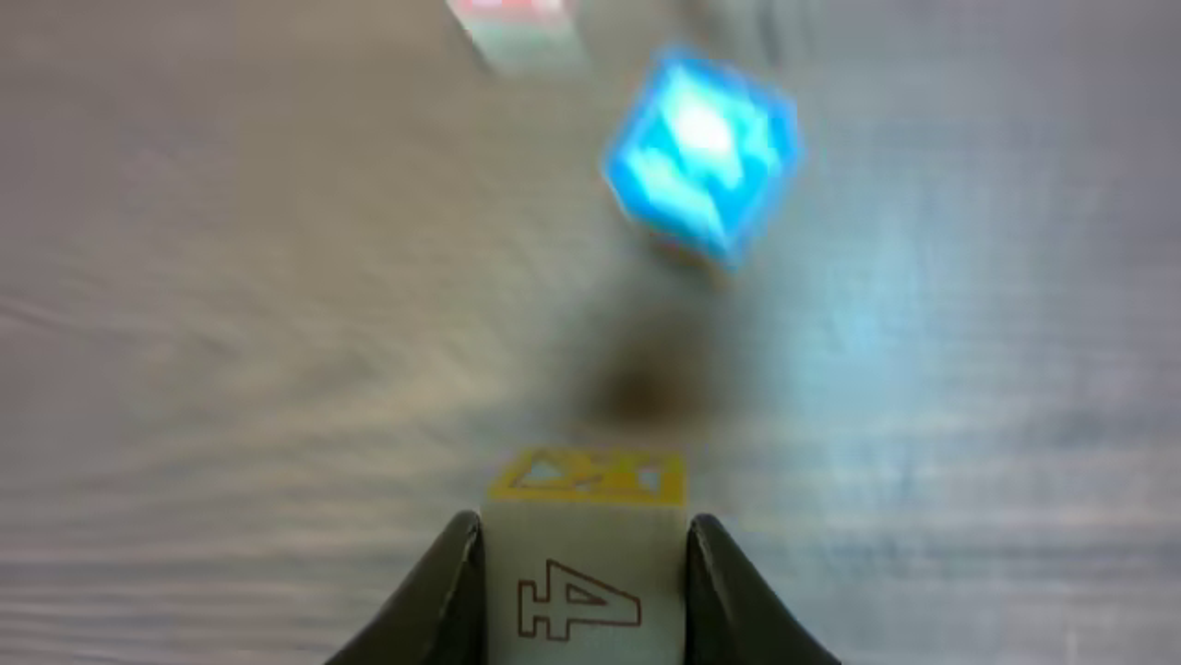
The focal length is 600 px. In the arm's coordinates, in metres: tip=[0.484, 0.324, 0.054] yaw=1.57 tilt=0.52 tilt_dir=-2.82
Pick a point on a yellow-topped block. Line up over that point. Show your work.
Yellow-topped block: pixel (589, 590)
Spot straight below the gripper: (583, 550)
Error right in the image ≈ 0.003 m
Error up in the image ≈ -0.002 m
Image right, in the arm's axes = (cos(yaw), sin(yaw)) = (cos(1.57), sin(1.57)) = (0.001, 1.000)
Image up, in the arm's axes = (-sin(yaw), cos(yaw)) = (-1.000, 0.001)
Move = error right * image right + error up * image up = 0.003 * (0.001, 1.000) + (-0.002) * (-1.000, 0.001) = (0.002, 0.003) m
Target = tip + move = (0.484, 0.324) + (0.002, 0.003) = (0.486, 0.327) m
Distance to move = sqrt(0.002^2 + 0.003^2) = 0.004 m
Lined up before the move (within 0.02 m)? 0.004 < 0.02, so yes
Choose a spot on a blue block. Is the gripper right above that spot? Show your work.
Blue block: pixel (702, 143)
Spot straight below the gripper: (583, 550)
Error right in the image ≈ 0.019 m
Error up in the image ≈ 0.074 m
Image right, in the arm's axes = (cos(yaw), sin(yaw)) = (cos(1.57), sin(1.57)) = (0.001, 1.000)
Image up, in the arm's axes = (-sin(yaw), cos(yaw)) = (-1.000, 0.001)
Move = error right * image right + error up * image up = 0.019 * (0.001, 1.000) + 0.074 * (-1.000, 0.001) = (-0.074, 0.019) m
Target = tip + move = (0.484, 0.324) + (-0.074, 0.019) = (0.410, 0.343) m
Distance to move = sqrt((-0.074)^2 + 0.019^2) = 0.076 m
Lined up (within 0.02 m)? 0.076 >= 0.02, so no
